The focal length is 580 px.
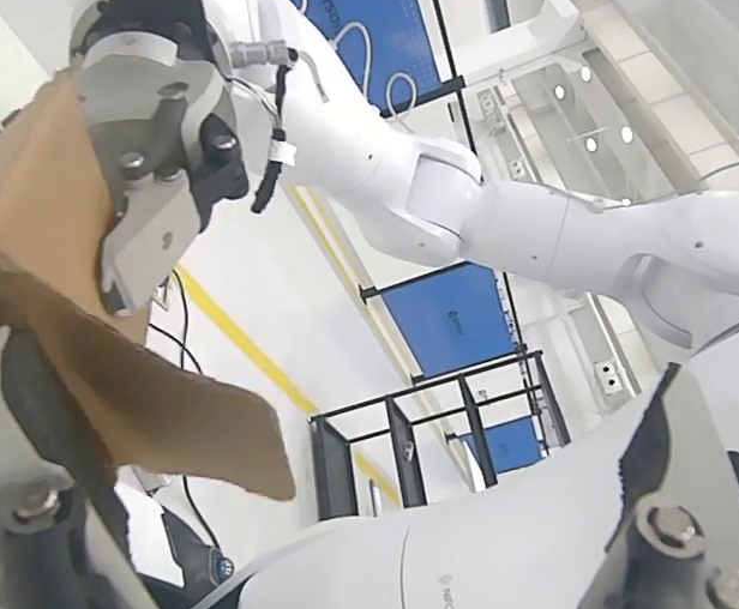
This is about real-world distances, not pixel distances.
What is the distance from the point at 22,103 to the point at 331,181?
30.6 cm

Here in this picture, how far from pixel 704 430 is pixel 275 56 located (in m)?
0.263

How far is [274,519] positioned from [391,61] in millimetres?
2515

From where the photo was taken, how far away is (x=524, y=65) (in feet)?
20.061

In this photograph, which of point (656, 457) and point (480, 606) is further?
point (480, 606)

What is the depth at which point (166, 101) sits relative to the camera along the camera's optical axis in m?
0.202

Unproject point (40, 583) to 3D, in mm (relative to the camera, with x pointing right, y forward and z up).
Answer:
(-41, 68, -35)

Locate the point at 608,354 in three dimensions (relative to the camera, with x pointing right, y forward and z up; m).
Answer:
(2.239, 5.337, -0.465)

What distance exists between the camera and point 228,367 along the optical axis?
6.880ft

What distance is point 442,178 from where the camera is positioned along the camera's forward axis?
0.499 meters

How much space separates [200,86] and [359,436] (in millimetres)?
3040

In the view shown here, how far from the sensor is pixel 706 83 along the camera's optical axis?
5142 millimetres

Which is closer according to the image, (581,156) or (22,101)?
(22,101)

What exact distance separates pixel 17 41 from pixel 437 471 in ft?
11.144

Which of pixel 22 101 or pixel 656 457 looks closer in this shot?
pixel 656 457

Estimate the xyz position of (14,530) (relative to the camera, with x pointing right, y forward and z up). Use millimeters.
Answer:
(-48, 74, -30)

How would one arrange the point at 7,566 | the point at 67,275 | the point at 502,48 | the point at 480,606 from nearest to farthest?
the point at 7,566
the point at 67,275
the point at 480,606
the point at 502,48

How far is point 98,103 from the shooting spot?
0.686 ft

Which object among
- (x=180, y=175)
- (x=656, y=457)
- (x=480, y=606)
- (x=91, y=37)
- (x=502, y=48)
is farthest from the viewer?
(x=502, y=48)

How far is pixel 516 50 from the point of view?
19.536ft

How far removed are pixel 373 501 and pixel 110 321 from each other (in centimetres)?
299.7

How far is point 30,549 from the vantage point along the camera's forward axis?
0.234 feet

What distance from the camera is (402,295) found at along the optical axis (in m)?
4.489
